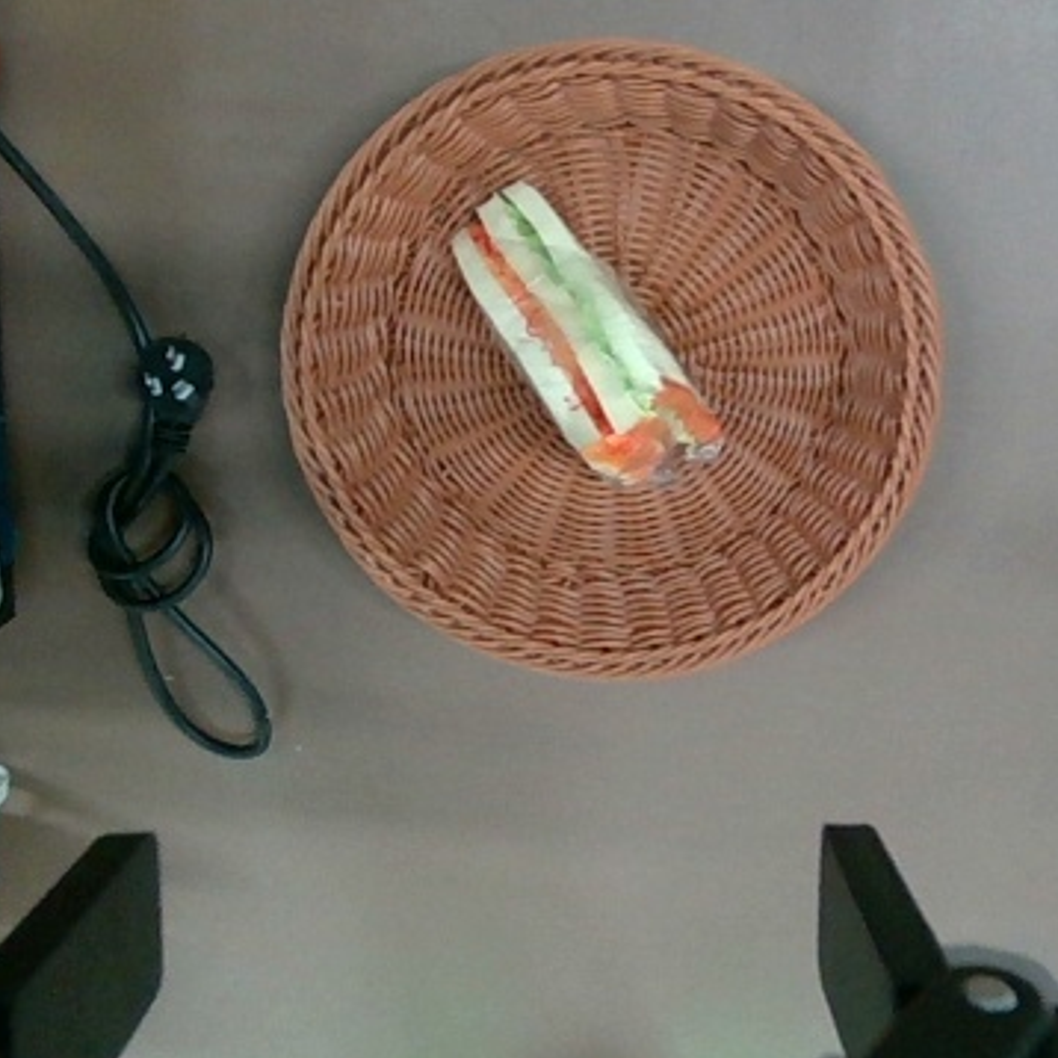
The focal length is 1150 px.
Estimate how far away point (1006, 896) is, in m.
0.640
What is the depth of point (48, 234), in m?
0.554
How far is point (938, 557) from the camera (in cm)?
59.3
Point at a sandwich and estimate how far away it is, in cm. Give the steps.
Location: (583, 335)
Edge pixels: (528, 375), (631, 307)
Size in pixels = sqrt((631 - 528)^2 + (375 - 307)^2) = 123 px
Physical size ≈ 5.0 cm
Distance from the camera = focal length * physical size / size in pixels = 1150 * 5.0 / 123 = 46.7 cm
